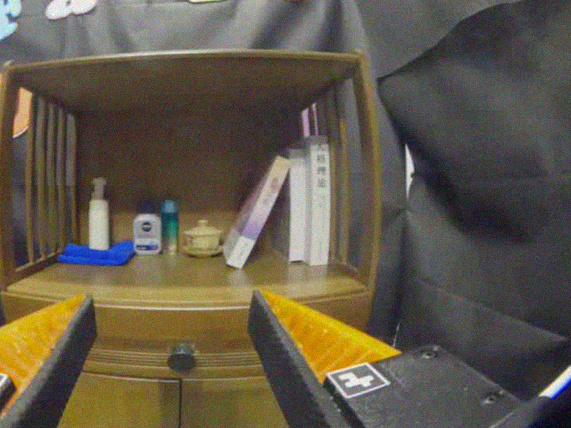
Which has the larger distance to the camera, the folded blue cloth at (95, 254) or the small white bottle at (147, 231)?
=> Checking the folded blue cloth at (95, 254) against the small white bottle at (147, 231), the farther from the camera turns out to be the small white bottle.
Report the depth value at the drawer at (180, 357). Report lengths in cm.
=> The range from the camera to the drawer at (180, 357) is 38.4 cm.
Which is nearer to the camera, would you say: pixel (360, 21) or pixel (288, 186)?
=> In this photo, of pixel (360, 21) and pixel (288, 186), the one closer to the camera is pixel (288, 186).
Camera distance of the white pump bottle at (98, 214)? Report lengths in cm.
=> Along the camera's viewing axis, the white pump bottle at (98, 214) is 61.7 cm out.
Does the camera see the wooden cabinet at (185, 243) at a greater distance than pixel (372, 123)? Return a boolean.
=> True
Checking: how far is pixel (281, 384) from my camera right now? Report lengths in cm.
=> Pixel (281, 384) has a depth from the camera of 10.5 cm.
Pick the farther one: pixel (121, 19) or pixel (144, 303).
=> Checking pixel (121, 19) against pixel (144, 303), the farther from the camera turns out to be pixel (121, 19).
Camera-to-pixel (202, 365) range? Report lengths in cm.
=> In this image, the depth of pixel (202, 365) is roughly 40.7 cm.
